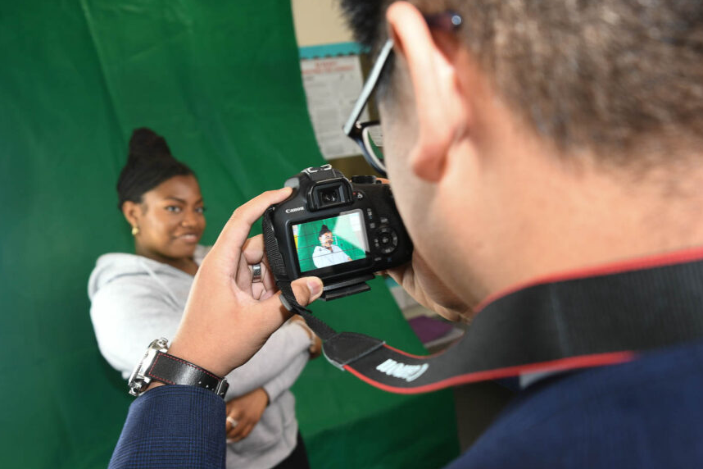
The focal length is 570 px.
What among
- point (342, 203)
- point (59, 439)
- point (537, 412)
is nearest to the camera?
point (537, 412)

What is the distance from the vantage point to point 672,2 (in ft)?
0.93

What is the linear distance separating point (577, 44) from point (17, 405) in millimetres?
1437

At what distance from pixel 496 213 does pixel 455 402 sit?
151 centimetres

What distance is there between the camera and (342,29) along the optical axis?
202 cm

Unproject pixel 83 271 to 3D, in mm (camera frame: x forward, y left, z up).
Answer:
(1476, 684, -95)

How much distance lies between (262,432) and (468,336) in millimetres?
956

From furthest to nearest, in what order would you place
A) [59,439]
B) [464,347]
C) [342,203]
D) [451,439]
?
[451,439]
[59,439]
[342,203]
[464,347]

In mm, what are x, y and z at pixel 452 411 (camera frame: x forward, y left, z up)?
(1744, -307, -536)

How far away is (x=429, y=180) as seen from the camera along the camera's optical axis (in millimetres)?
377

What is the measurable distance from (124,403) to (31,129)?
0.73 metres

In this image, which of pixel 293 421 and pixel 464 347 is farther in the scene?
pixel 293 421

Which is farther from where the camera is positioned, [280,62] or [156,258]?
[280,62]

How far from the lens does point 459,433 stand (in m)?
1.73

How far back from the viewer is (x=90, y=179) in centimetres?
152

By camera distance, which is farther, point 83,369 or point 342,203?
point 83,369

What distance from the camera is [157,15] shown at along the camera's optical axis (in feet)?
5.37

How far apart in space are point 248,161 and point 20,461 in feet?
3.11

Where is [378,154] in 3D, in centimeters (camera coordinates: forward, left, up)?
(59, -3, 8)

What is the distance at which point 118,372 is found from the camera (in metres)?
1.46

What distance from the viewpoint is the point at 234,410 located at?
114 cm

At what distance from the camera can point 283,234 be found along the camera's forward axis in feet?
2.24

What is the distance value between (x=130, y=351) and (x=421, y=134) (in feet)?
3.07
